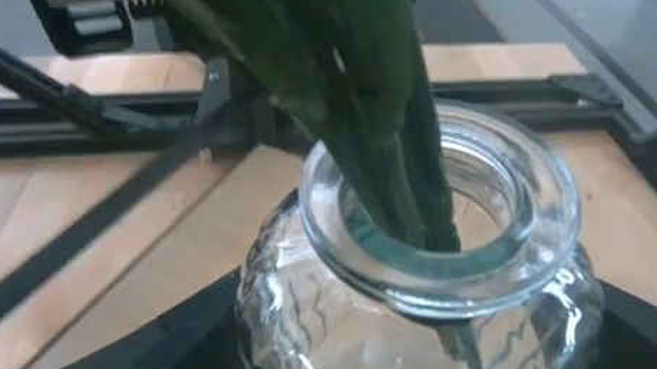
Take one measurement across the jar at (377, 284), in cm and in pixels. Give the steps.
True size ≈ 6.4 cm
Endpoints: (241, 284), (597, 284)
Size in the image = 597 - 241 = 356 px
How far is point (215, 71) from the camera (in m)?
0.437
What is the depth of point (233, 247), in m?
0.180
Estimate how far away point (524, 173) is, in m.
0.082
